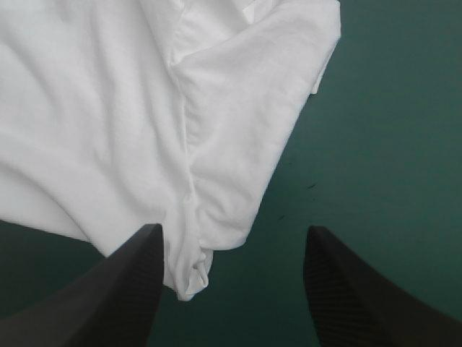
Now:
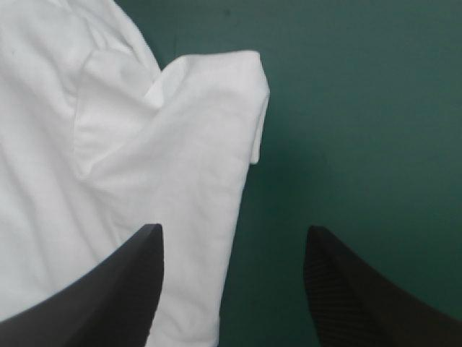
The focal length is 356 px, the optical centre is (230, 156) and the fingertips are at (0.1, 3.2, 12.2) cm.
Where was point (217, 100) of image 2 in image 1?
[299, 29]
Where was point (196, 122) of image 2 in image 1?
[277, 43]
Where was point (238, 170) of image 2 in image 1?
[303, 91]
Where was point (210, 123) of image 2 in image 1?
[288, 47]
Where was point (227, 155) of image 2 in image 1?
[297, 76]
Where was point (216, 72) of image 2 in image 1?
[305, 6]
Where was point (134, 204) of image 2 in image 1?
[209, 98]
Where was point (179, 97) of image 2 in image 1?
[270, 18]
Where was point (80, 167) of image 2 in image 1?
[174, 54]
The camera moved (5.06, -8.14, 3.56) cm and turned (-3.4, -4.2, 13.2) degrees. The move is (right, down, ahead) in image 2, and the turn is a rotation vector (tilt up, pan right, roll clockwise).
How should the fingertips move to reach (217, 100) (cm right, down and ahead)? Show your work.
In image 1: (299, 29)
Lens distortion: small
With the camera's turn undone = (299, 29) rotated by (3.4, 4.2, -13.2) degrees = (294, -13)
Disparity in y = -13 - 100 = -113 px
Pixels from centre = -13 - 156 = -169 px
Depth = (focal length × move down - pixels from centre × move ahead) / disparity = (356 × (-8.14) - (-169) × 3.56) / (-113) = (-2897.84 - (-601.64)) / (-113) = -2296.2 / (-113) = 20.3 cm
Right of the camera = (x - centre x) × depth / focal length = (217 - 230) × 20.3 / 356 = -0.7 cm
Down from the camera = (y - centre y) × depth / focal length = (100 - 156) × 20.3 / 356 = -3.2 cm
Offset = (right, down, depth) - fingertips = (-0.7, -3.2, 20.3) - (0.1, 3.2, 12.2) = (-0.8, -6.4, 8.1) cm
Is that point where the fingertips would close? no
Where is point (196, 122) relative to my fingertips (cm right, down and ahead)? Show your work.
In image 1: (277, 43)
Lens distortion: small
With the camera's turn undone = (277, 43) rotated by (3.4, 4.2, -13.2) degrees = (274, 7)
Disparity in y = 7 - 122 = -115 px
Pixels from centre = 7 - 156 = -149 px
Depth = (focal length × move down - pixels from centre × move ahead) / disparity = (356 × (-8.14) - (-149) × 3.56) / (-115) = (-2897.84 - (-530.44)) / (-115) = -2367.4 / (-115) = 20.6 cm
Right of the camera = (x - centre x) × depth / focal length = (196 - 230) × 20.6 / 356 = -2.0 cm
Down from the camera = (y - centre y) × depth / focal length = (122 - 156) × 20.6 / 356 = -2.0 cm
Offset = (right, down, depth) - fingertips = (-2.0, -2.0, 20.6) - (0.1, 3.2, 12.2) = (-2.1, -5.2, 8.4) cm
Is that point where the fingertips would close? no
